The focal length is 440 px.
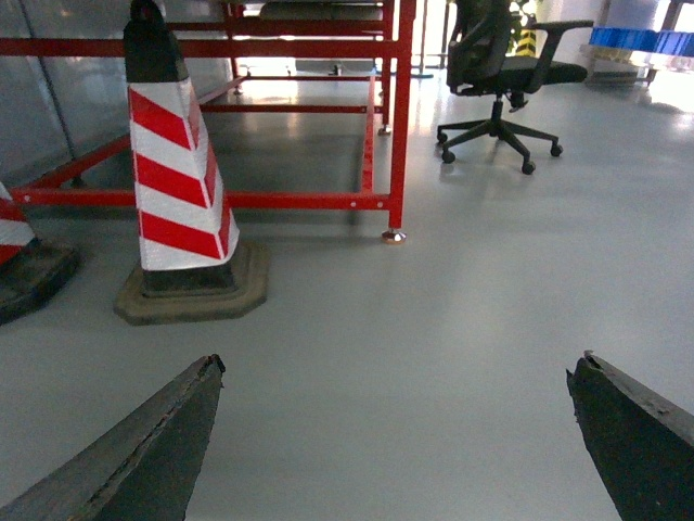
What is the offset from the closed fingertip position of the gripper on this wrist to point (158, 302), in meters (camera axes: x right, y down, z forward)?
(-0.481, 0.056, 0.953)

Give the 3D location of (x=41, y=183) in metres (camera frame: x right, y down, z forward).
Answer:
(-1.040, -0.288, 1.448)

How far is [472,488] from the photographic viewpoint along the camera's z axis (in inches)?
27.68

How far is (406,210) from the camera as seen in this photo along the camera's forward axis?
1602 mm

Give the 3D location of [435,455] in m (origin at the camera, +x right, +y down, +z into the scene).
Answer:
(0.142, 0.321, 0.753)

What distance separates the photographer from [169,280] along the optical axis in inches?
41.88

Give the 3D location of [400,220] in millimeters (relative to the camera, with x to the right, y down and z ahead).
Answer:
(147, -153, 1362)

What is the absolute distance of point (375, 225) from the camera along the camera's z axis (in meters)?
1.488

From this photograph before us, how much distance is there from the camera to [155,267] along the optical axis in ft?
3.432

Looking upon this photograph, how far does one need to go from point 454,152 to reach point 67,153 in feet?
5.773

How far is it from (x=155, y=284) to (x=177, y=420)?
108.1 cm

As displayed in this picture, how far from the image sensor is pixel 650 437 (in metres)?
0.075

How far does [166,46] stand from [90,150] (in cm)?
130.0

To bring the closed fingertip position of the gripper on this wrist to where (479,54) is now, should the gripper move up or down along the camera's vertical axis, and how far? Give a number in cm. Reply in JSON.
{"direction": "up", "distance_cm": 95.4}

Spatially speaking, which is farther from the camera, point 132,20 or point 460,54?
point 460,54

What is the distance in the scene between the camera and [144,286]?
107.1 cm

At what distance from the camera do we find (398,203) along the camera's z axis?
4.348 ft

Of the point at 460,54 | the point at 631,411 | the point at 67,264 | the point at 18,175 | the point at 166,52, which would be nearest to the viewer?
the point at 631,411

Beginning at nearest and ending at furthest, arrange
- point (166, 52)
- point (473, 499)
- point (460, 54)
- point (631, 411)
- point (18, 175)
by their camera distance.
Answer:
point (631, 411)
point (473, 499)
point (166, 52)
point (18, 175)
point (460, 54)

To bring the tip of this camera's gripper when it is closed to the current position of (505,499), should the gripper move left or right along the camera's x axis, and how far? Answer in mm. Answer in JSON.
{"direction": "right", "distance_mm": 233}

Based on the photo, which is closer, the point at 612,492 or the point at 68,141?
the point at 612,492

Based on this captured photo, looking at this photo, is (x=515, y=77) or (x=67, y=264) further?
(x=515, y=77)

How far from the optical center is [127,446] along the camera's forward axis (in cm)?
7.2

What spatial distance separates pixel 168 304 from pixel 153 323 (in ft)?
0.185

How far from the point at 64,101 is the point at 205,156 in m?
1.174

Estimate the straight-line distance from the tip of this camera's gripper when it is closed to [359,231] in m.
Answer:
1.354

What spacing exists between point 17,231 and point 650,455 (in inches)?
54.89
